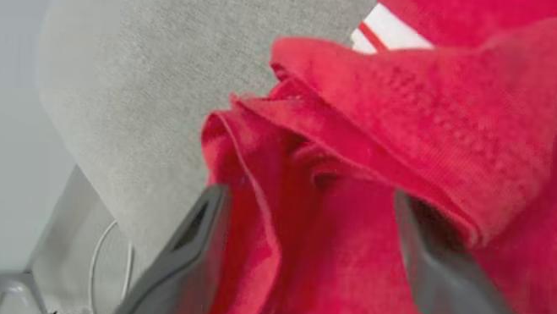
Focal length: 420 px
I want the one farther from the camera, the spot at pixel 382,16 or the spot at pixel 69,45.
The more distant is the spot at pixel 69,45.
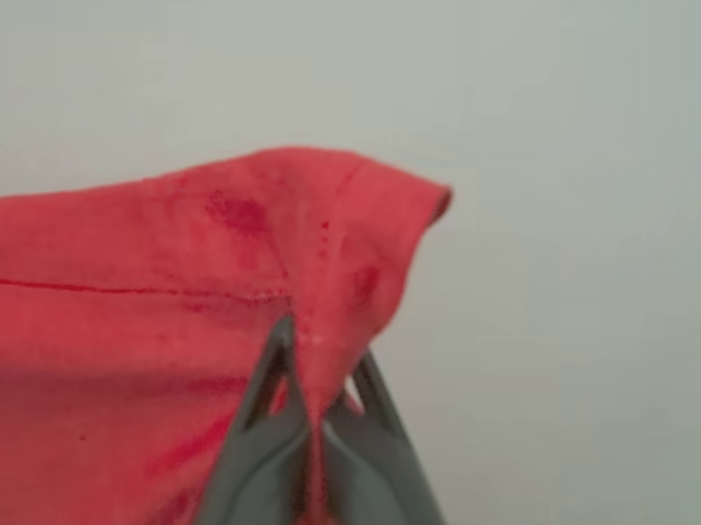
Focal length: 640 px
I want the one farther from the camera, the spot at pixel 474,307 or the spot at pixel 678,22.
The more distant is the spot at pixel 474,307.
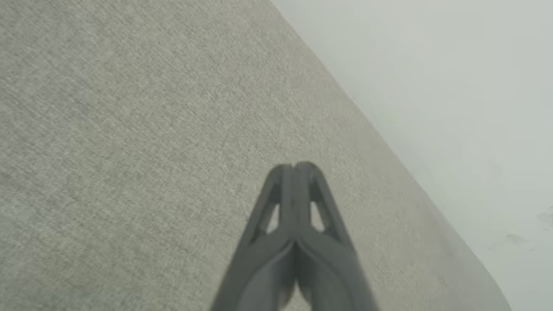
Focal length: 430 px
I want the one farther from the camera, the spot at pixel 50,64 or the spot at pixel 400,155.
The more distant is the spot at pixel 400,155.
